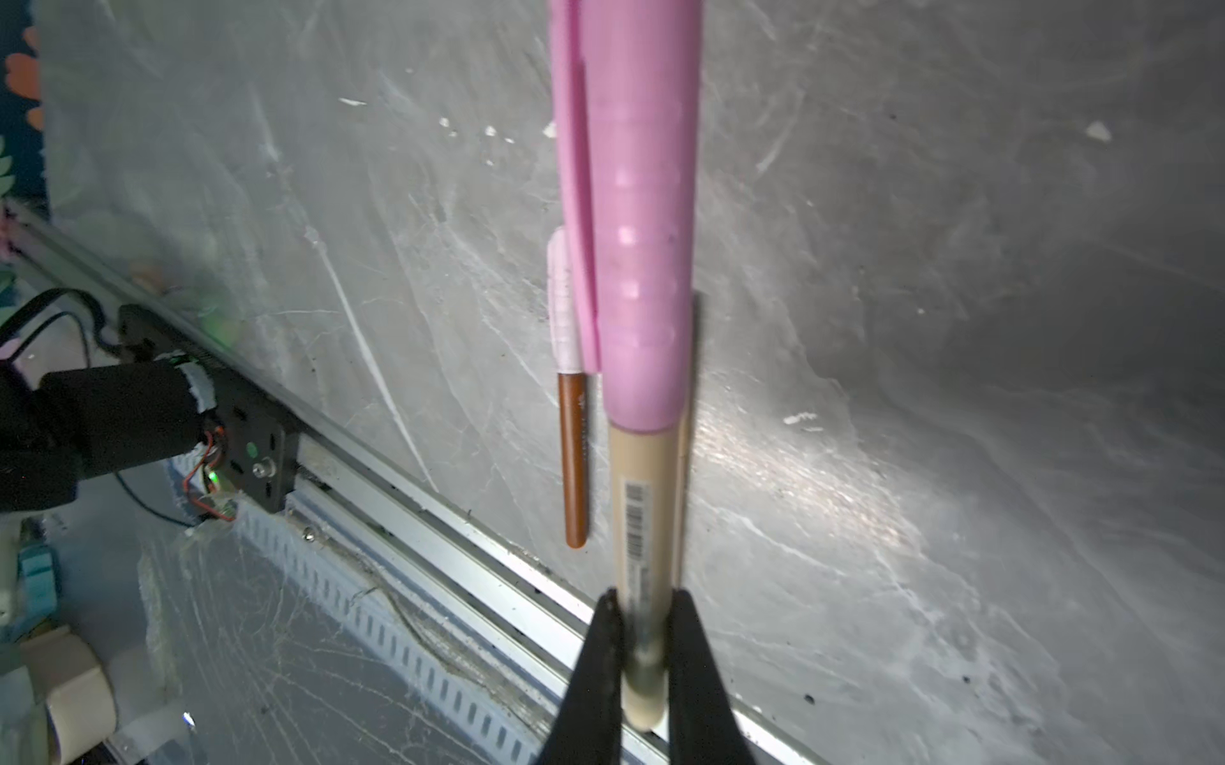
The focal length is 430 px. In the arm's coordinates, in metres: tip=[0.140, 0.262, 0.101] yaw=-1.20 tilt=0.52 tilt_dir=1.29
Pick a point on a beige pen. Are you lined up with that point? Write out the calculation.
Beige pen: pixel (646, 504)
Where the gripper would land: (727, 464)
Offset right in the picture ≈ 0.009 m (measured in the arm's xy plane; from this camera angle, the point appears left of the landing spot)
Offset up in the picture ≈ 0.033 m (measured in the arm's xy plane; from this camera angle, the point appears below the landing spot)
Picture right, in the arm's axes = (cos(yaw), sin(yaw)) = (cos(-1.20), sin(-1.20)) = (0.362, -0.932)
Picture up, in the arm's axes = (-sin(yaw), cos(yaw)) = (0.932, 0.362)
Move = offset right × picture right + offset up × picture up = 0.009 × (0.362, -0.932) + 0.033 × (0.932, 0.362) = (0.034, 0.004) m
Target = tip + move = (0.140, 0.262) + (0.034, 0.004) = (0.174, 0.266) m
Distance to move = √(0.034² + 0.004²) = 0.034 m
Lined up (within 0.02 m)? 0.034 ≥ 0.02, so no
